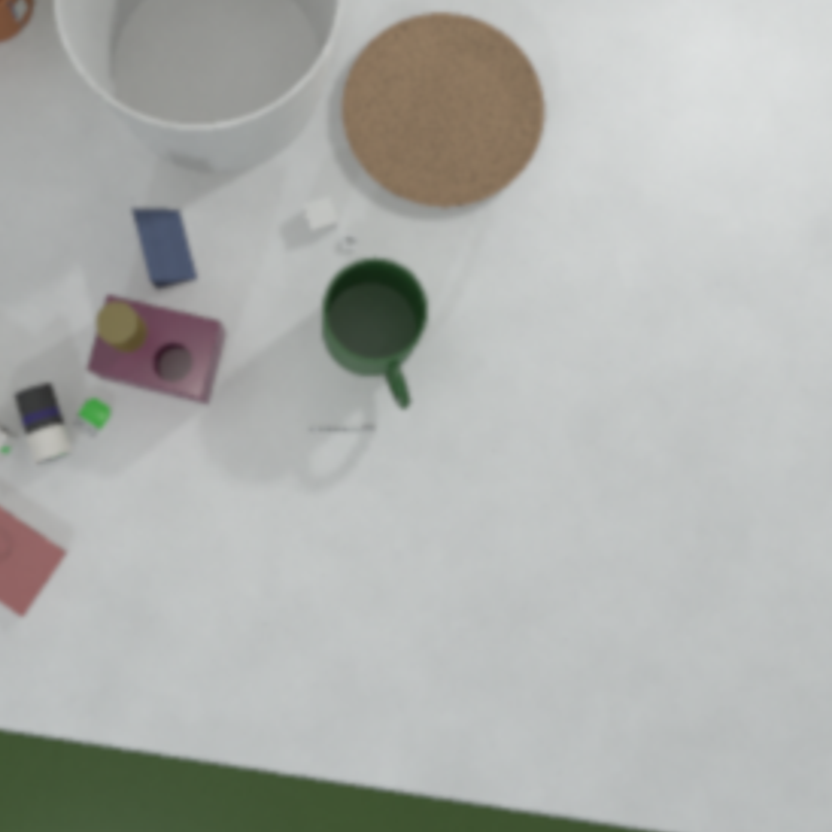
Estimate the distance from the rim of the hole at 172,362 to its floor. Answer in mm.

37 mm

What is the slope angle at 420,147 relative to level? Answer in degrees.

0°

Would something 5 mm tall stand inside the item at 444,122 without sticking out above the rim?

yes

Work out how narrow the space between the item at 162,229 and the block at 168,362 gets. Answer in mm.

22 mm

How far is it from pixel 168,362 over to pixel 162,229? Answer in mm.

117 mm

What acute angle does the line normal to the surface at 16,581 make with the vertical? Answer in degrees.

0°

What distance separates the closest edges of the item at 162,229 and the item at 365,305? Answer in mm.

113 mm

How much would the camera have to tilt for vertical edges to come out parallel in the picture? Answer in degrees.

84°

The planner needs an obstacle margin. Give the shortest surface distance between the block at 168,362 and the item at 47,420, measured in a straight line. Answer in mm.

38 mm

